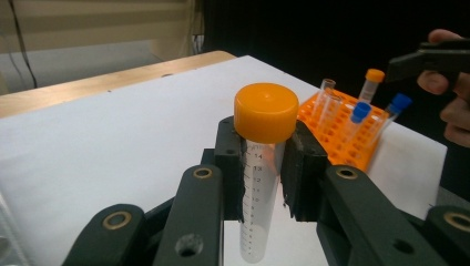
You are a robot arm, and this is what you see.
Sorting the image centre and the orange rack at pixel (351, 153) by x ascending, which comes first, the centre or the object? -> the centre
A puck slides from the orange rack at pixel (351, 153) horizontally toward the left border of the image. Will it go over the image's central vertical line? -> yes
